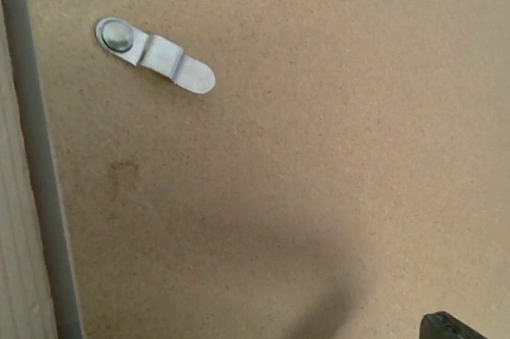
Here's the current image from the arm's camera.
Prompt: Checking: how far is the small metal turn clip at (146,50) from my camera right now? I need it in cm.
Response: Close to 10.9 cm.

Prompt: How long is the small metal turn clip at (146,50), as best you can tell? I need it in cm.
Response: Around 3.4 cm, longest side.

